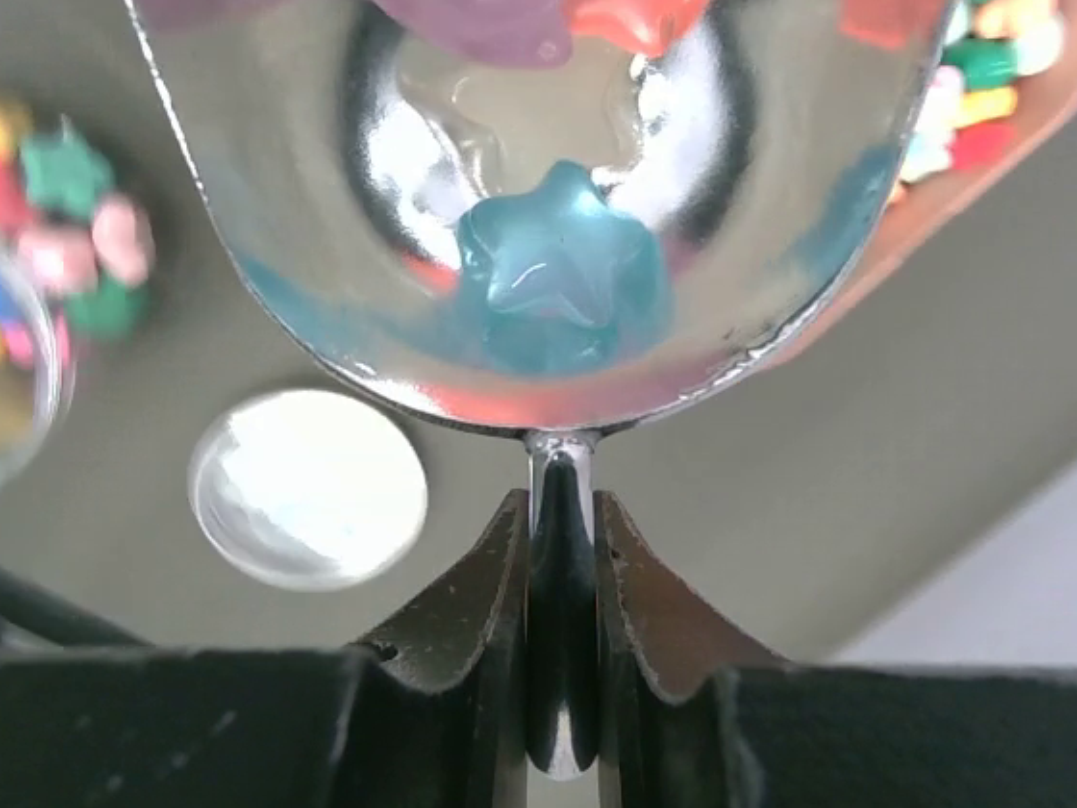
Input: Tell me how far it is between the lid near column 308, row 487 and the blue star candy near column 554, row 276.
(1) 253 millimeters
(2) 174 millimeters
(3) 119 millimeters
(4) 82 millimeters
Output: 1
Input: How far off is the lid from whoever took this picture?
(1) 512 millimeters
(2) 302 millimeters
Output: 2
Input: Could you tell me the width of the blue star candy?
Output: 19 millimeters
